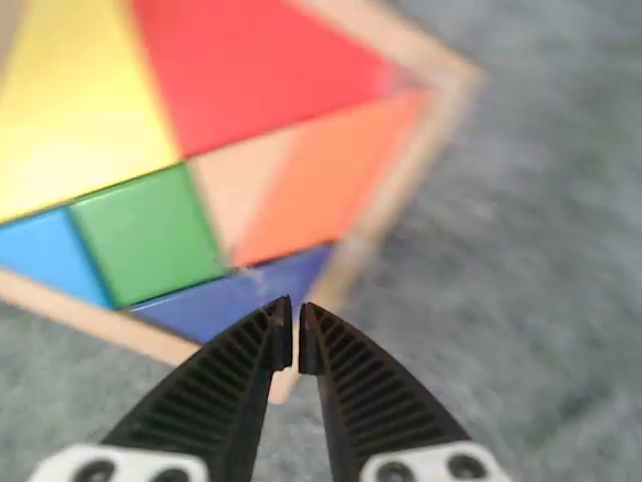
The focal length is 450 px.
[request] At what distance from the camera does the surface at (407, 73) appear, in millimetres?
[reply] roughly 125 millimetres
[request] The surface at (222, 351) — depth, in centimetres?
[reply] roughly 10 centimetres
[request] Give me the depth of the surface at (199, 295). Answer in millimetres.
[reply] roughly 145 millimetres
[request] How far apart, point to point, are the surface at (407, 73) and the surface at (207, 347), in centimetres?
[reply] roughly 9 centimetres
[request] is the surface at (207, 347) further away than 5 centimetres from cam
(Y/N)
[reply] Y
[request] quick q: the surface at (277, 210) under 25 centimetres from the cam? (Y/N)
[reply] Y
